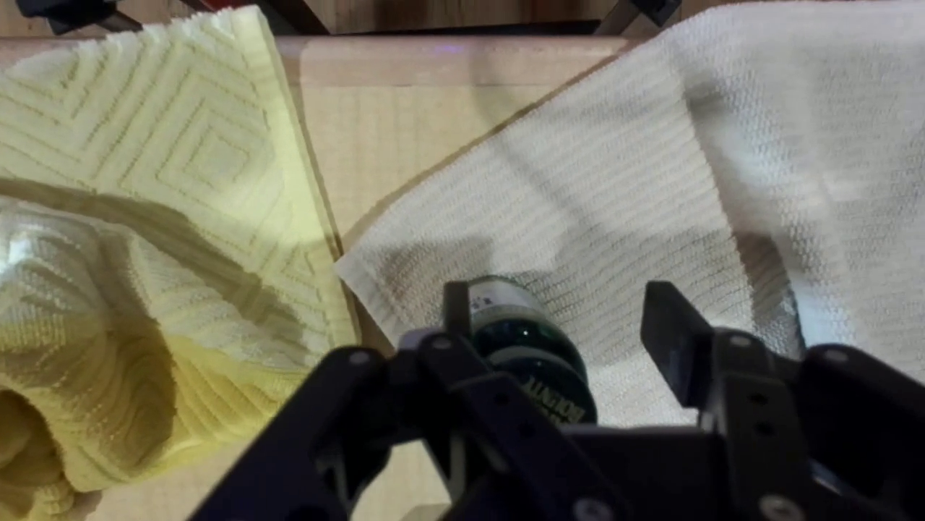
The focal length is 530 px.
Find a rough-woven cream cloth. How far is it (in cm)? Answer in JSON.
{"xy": [175, 312], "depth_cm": 21.5}
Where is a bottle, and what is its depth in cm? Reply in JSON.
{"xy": [525, 346], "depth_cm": 15.9}
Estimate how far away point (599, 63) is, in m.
0.241
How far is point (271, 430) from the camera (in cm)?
9.4
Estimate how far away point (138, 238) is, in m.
0.215
